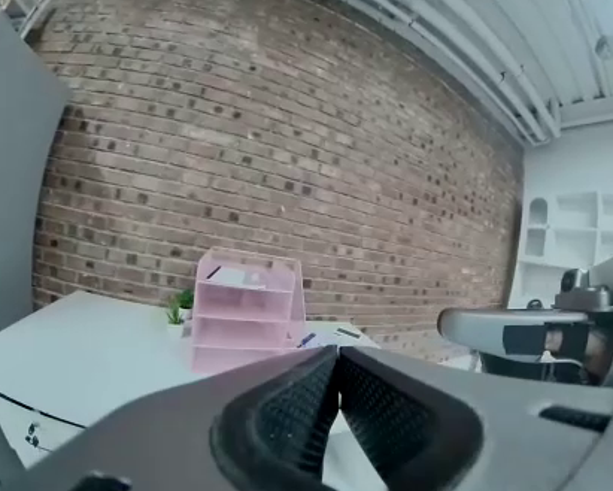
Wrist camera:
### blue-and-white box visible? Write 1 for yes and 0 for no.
0

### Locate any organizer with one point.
(248, 309)

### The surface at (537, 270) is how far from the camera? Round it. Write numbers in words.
One hundred forty-two centimetres.

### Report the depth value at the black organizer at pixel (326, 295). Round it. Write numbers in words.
Not in the image.

